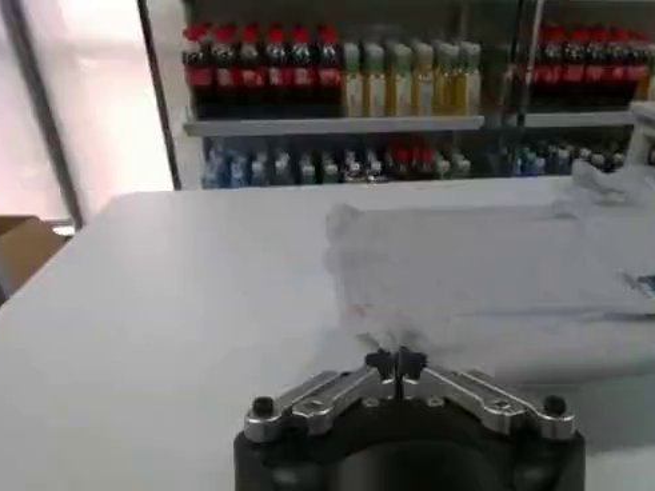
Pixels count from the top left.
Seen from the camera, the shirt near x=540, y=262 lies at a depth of 0.396 metres.
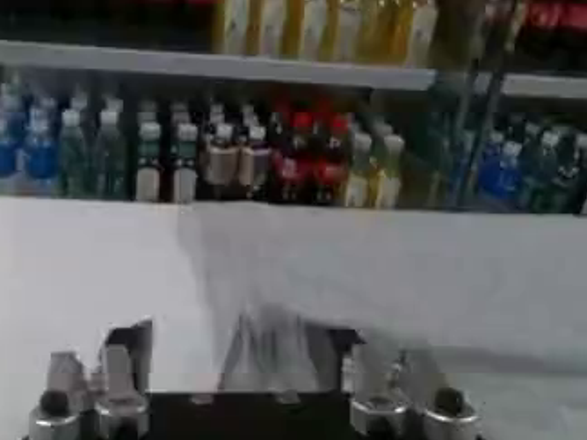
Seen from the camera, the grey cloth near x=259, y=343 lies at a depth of 0.293 metres.
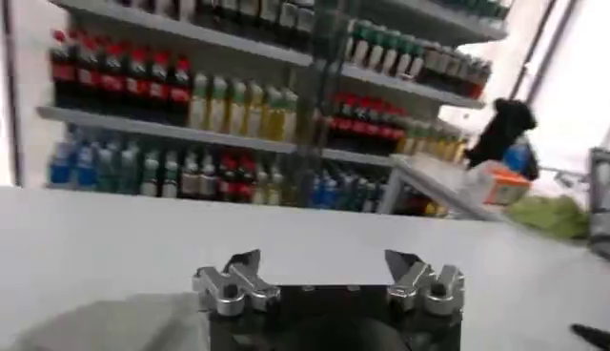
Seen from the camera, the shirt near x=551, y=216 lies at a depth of 0.830 metres.
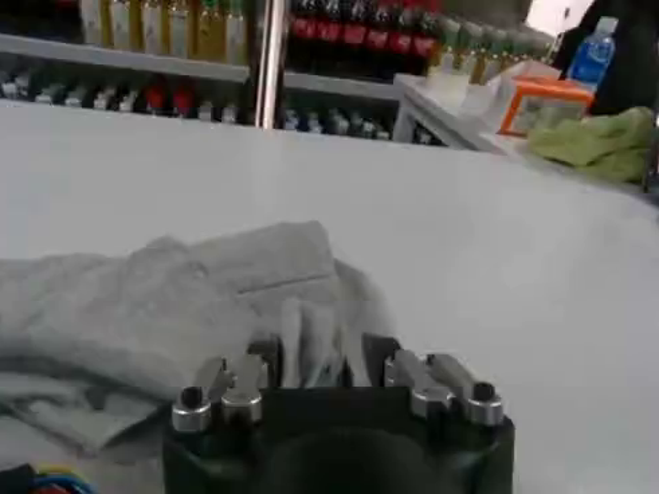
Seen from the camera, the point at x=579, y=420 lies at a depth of 0.247 metres.
